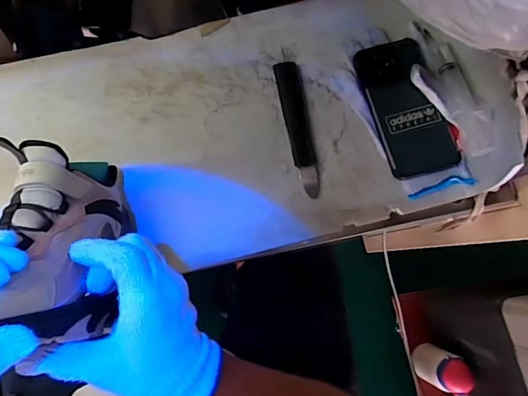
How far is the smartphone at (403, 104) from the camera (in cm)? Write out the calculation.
Edge pixels: (385, 43), (434, 173)
True size across the view ~ 16.5 cm
Size in the image = sqrt((434 - 385)**2 + (173 - 43)**2) = 139 px
Focal length ~ 410 px
Depth = focal length * true size / size in the image = 410 * 16.5 / 139 = 48.7 cm
